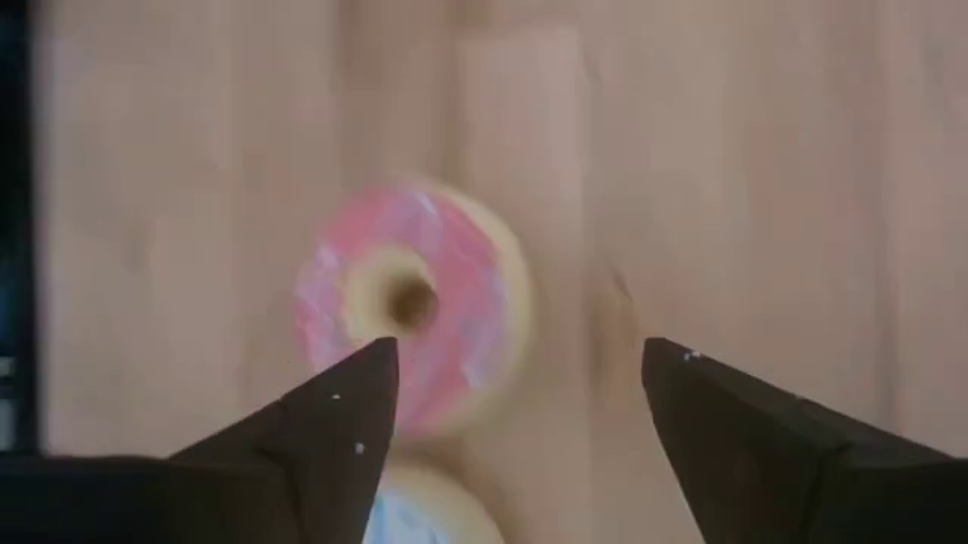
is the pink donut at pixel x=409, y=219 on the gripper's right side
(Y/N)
N
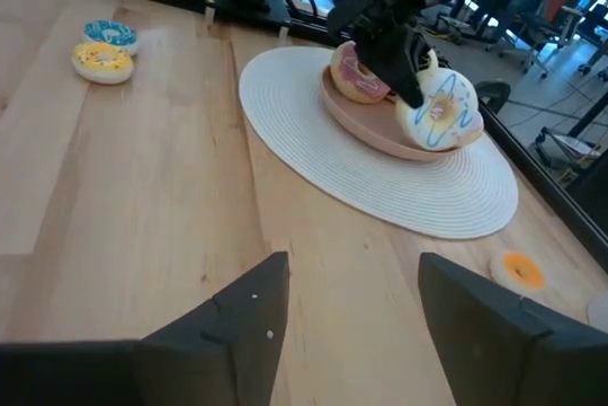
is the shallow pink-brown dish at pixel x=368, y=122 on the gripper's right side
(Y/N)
Y
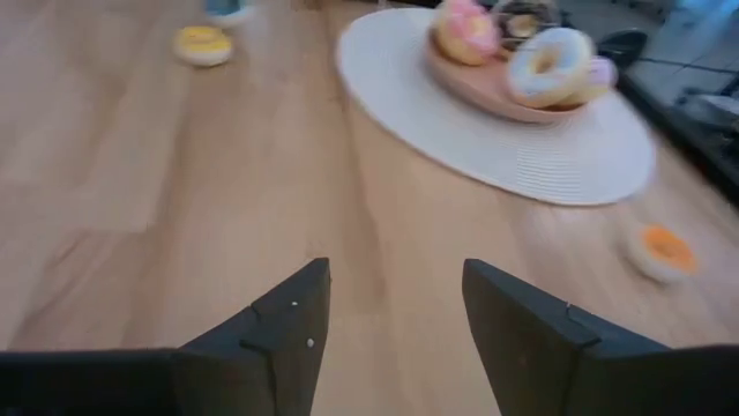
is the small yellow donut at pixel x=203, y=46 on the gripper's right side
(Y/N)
N
